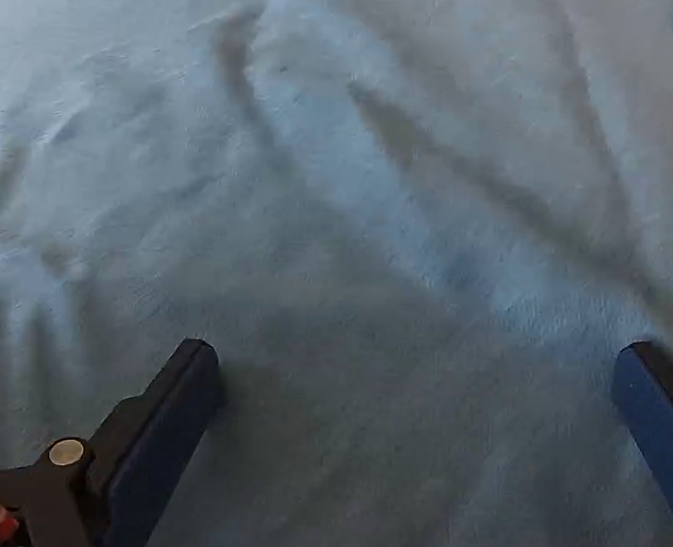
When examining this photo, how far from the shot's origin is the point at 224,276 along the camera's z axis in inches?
5.50

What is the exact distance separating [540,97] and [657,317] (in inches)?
3.54

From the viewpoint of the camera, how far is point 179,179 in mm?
162

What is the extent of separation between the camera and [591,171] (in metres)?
0.14

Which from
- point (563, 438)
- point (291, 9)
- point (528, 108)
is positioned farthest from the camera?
point (291, 9)

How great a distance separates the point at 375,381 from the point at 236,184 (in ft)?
0.25

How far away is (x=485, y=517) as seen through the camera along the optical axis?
97 millimetres

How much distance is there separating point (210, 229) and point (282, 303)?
0.116ft

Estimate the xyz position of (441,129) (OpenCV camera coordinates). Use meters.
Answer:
(0.034, -0.047, 0.158)

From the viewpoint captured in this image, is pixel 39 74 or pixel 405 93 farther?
pixel 39 74

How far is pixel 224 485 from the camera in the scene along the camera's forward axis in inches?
4.29

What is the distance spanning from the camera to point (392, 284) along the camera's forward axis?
0.431ft

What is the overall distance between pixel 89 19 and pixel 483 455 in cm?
27.5

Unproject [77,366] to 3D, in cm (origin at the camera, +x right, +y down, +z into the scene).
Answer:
(-7.3, 2.8, 12.8)

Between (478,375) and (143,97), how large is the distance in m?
0.16

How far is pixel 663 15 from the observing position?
0.18m

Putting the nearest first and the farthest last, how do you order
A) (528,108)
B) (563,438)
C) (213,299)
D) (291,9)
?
(563,438)
(213,299)
(528,108)
(291,9)

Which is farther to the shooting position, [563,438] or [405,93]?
[405,93]

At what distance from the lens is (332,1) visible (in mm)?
206

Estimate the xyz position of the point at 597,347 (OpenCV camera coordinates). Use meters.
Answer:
(0.063, 0.020, 0.112)

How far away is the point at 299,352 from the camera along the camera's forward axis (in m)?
0.12

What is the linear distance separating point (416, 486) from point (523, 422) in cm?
2.8

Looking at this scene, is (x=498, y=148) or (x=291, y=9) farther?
(x=291, y=9)
